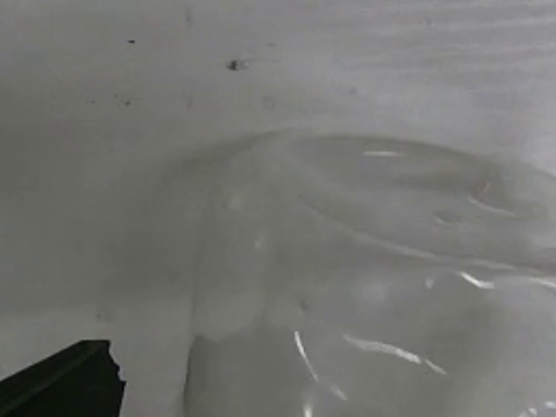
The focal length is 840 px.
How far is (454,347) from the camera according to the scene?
0.16 meters

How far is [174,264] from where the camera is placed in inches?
6.58

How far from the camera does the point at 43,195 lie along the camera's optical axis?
162 millimetres

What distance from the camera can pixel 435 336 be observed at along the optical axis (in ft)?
0.53

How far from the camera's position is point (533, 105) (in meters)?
0.16

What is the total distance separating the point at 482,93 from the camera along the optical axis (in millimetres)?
156

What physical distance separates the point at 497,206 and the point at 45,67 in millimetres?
86

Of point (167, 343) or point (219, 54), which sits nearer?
point (219, 54)

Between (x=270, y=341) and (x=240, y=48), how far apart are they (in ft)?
0.19

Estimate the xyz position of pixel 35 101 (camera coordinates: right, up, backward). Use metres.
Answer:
(-0.042, 0.018, -0.155)

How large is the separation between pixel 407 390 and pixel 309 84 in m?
0.06

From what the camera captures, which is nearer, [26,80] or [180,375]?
[26,80]

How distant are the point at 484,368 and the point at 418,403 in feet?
0.05

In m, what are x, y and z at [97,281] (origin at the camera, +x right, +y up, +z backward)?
(-0.035, -0.014, -0.168)

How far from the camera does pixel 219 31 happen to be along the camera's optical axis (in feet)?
0.50

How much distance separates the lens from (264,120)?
0.516ft

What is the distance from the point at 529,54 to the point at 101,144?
0.08 metres

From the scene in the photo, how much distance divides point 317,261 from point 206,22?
4.8 cm

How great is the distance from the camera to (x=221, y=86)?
6.09 inches

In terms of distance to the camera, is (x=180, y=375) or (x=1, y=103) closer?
(x=1, y=103)

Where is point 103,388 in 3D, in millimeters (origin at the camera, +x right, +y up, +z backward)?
(-30, -31, -149)
